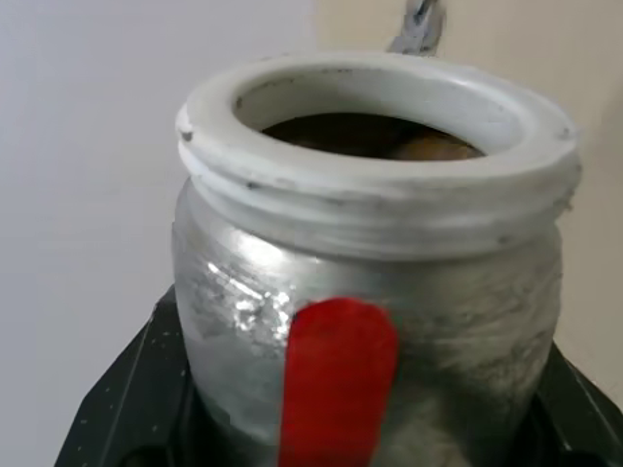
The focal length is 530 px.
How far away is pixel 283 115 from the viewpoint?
2.58 inches

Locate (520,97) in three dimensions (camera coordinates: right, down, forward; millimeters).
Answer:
(24, -16, 63)

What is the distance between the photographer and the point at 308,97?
0.217ft

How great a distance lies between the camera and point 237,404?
5.7cm

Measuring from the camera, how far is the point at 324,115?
68mm

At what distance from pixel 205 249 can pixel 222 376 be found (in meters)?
0.014

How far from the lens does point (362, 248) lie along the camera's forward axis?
0.168 ft

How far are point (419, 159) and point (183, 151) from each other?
1.14 inches

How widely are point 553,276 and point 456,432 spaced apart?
0.068 ft

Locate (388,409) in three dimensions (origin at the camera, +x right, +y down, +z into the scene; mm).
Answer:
(8, 18, 54)

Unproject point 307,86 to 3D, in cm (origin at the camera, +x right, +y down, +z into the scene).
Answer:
(-0.1, -1.8, 6.5)

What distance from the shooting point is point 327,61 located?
0.215ft

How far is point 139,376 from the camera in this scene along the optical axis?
63mm

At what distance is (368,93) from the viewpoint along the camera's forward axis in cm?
6.7

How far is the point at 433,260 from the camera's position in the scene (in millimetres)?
52

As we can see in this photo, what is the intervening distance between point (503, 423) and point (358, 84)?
0.144 feet
